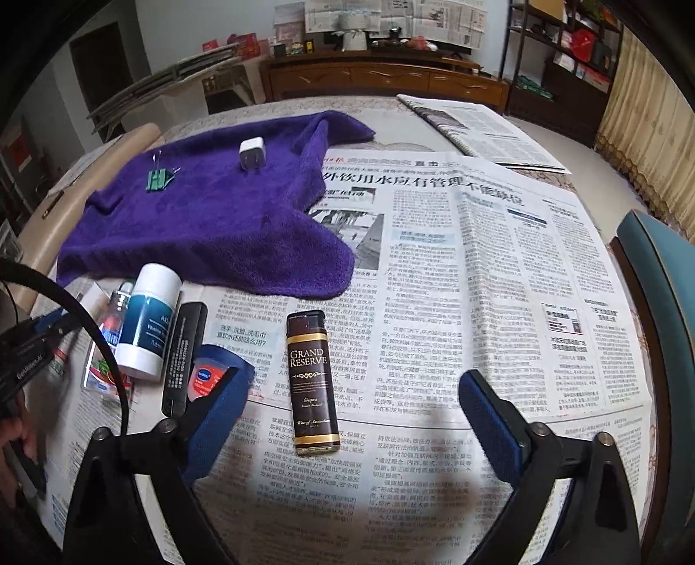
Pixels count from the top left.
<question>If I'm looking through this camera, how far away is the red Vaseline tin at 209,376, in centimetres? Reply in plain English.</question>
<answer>Seen from the camera, the red Vaseline tin at 209,376 lies at a depth of 12.3 centimetres.</answer>
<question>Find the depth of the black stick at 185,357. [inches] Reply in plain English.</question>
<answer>The range from the camera to the black stick at 185,357 is 5.4 inches.</answer>
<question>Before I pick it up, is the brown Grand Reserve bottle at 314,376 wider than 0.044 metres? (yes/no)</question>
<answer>no</answer>
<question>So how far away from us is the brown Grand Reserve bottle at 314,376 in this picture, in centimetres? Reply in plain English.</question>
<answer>The z-distance from the camera to the brown Grand Reserve bottle at 314,376 is 13.3 centimetres.</answer>
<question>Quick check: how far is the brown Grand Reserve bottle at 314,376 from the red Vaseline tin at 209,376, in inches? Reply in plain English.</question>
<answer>The real-world distance between the brown Grand Reserve bottle at 314,376 and the red Vaseline tin at 209,376 is approximately 2.2 inches.</answer>
